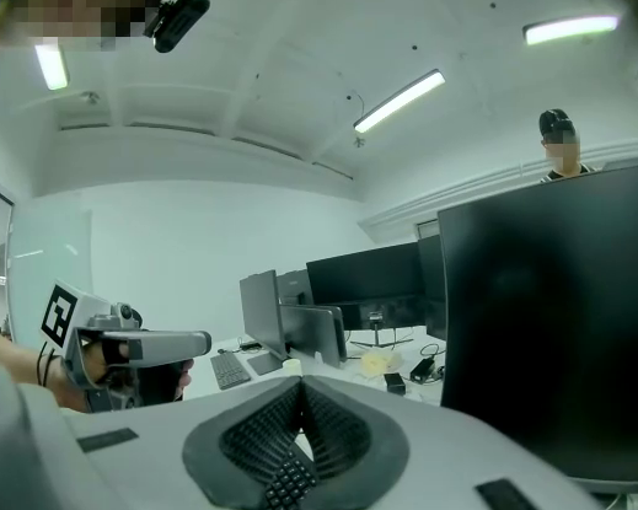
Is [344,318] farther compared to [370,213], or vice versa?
[370,213]

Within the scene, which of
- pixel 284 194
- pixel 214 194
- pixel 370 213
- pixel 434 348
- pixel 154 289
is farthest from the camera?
pixel 370 213

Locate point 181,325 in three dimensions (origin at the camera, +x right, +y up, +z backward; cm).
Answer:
(-128.4, -62.7, -138.6)

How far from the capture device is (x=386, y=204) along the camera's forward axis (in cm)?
346.2

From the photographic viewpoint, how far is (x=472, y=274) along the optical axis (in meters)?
0.178

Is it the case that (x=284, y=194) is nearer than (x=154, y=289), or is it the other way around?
(x=154, y=289)

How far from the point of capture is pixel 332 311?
2.218 ft

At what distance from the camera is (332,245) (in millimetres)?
2961

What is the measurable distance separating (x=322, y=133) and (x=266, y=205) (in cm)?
162.4

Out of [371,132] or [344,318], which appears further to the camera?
[371,132]

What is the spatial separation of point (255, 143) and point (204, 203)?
1.449 metres

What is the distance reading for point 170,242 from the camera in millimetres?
1548

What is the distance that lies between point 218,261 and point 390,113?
2598 millimetres

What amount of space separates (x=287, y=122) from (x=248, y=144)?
0.665 metres

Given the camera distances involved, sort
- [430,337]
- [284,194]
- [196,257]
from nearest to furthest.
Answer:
[430,337] < [196,257] < [284,194]

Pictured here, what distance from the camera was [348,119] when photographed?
256.7 cm

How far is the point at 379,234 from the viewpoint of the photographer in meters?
3.829

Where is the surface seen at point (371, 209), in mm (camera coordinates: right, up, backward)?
(1077, 937, -3742)

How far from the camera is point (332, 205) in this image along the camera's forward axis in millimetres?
3276

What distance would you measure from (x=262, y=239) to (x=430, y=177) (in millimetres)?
2792

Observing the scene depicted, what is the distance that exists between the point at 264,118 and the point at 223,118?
0.612 metres

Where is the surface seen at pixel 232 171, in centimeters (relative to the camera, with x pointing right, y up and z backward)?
(-112.1, 114.0, -225.7)

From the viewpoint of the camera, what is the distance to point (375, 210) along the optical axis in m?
3.678
